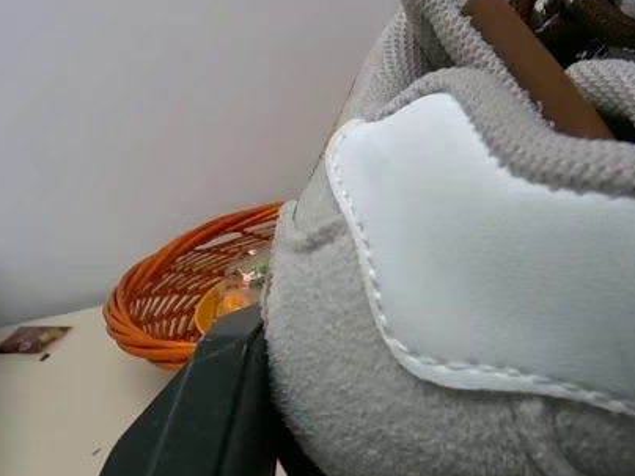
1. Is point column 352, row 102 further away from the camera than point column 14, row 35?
no
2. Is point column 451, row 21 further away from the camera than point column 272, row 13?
no
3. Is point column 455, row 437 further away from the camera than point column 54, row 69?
no
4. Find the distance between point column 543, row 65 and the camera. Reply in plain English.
The camera is separated from point column 543, row 65 by 2.7 in.
